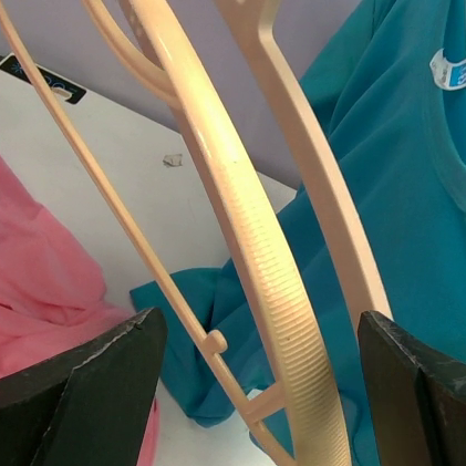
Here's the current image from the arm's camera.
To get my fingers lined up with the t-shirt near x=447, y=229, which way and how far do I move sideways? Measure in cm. 7.6 cm to the right
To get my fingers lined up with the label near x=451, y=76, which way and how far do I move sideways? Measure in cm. 9.7 cm to the right
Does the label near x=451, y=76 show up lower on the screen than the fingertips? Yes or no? No
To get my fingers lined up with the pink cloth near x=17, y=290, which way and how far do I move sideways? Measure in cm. 26.9 cm to the left
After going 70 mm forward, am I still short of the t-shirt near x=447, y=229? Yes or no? No
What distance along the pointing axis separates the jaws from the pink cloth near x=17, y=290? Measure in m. Around 0.187 m
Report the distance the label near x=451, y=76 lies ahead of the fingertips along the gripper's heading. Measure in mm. Around 142 mm
